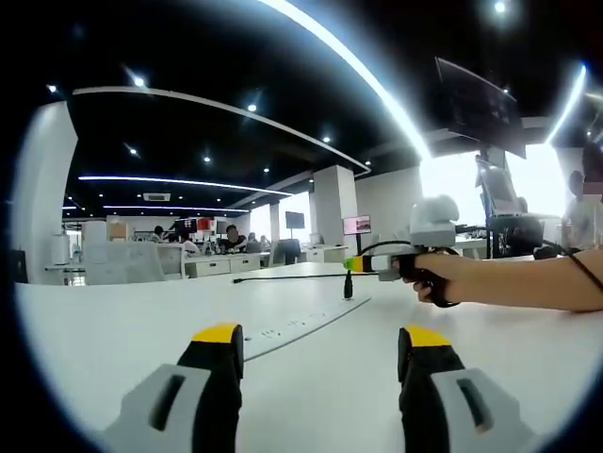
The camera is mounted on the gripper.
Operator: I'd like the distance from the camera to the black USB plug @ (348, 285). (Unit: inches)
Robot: It's roughly 13.9 in from the lens.
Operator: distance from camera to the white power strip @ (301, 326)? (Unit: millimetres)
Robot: That's 250 mm.
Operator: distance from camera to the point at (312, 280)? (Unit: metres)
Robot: Maybe 0.577 m.
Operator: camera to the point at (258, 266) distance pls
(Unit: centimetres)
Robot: 232.8 cm from the camera.
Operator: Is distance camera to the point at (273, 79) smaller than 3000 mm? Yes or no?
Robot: yes
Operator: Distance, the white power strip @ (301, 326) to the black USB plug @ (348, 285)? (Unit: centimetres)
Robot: About 13.2 cm.
